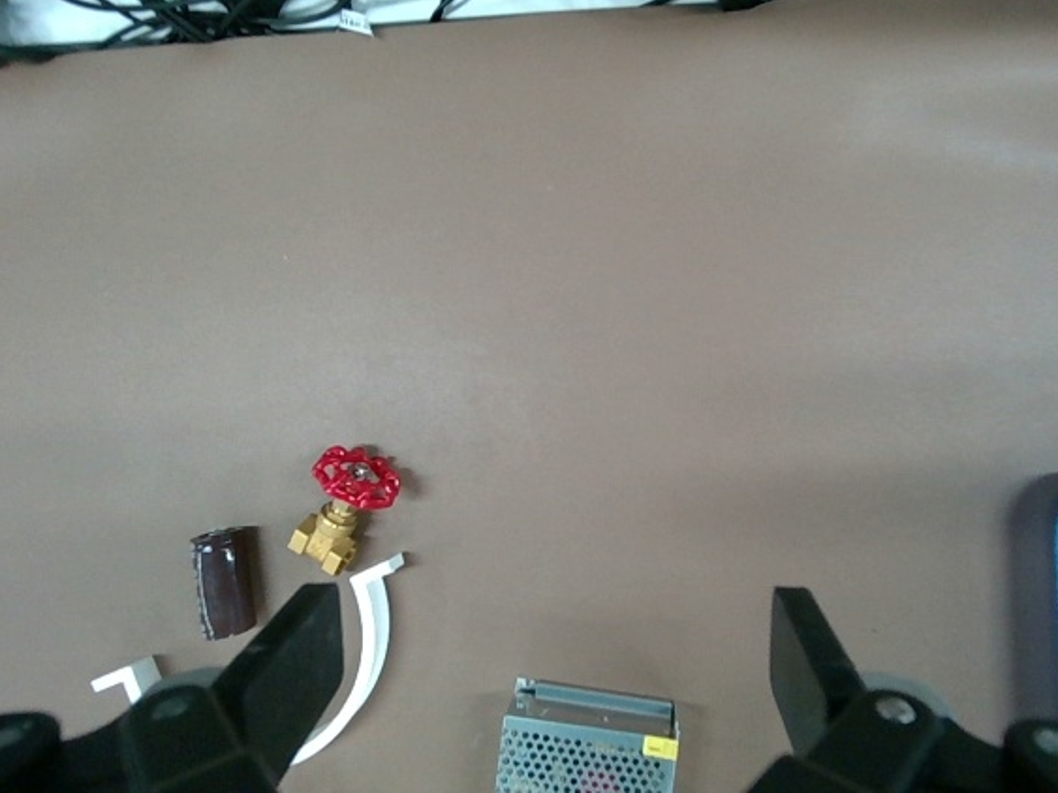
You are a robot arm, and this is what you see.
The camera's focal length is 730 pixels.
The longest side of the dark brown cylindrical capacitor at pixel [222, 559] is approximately 6.3 cm.
